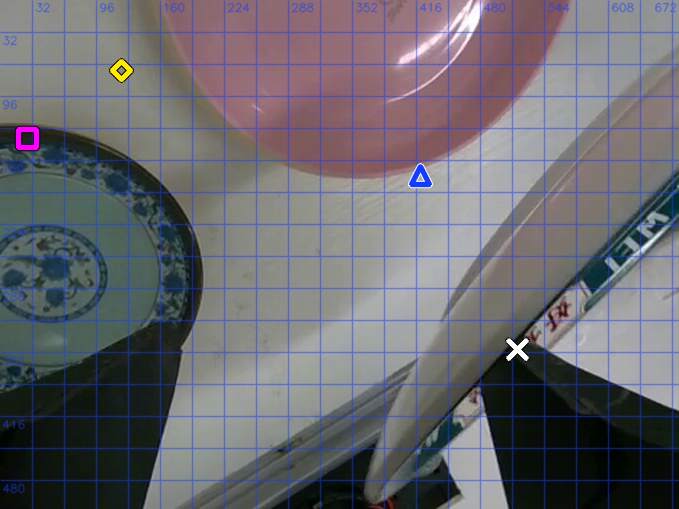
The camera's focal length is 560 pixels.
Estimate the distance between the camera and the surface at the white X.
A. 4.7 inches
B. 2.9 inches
A
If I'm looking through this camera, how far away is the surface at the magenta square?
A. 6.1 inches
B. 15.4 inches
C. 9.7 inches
C
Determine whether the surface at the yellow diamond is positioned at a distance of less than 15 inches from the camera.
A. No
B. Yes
B
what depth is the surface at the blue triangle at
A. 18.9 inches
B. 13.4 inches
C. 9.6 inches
B
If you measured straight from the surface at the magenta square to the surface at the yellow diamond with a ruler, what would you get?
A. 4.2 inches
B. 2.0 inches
B
